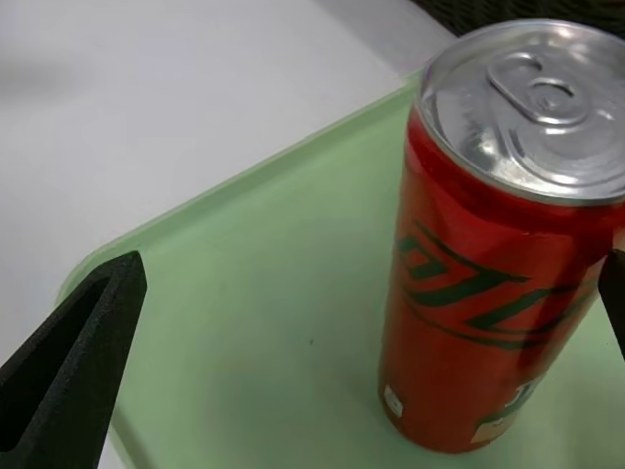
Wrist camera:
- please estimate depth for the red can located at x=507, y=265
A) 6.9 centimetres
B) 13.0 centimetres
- B) 13.0 centimetres
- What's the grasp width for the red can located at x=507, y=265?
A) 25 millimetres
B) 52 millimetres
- B) 52 millimetres
